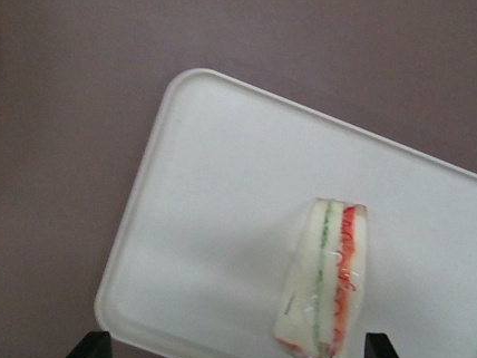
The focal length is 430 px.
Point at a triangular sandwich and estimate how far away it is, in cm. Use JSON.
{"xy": [322, 283], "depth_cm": 37.2}
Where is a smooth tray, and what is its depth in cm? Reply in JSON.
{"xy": [215, 161], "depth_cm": 39.1}
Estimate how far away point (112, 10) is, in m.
0.374
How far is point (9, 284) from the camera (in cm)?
40.4
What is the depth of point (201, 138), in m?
0.388
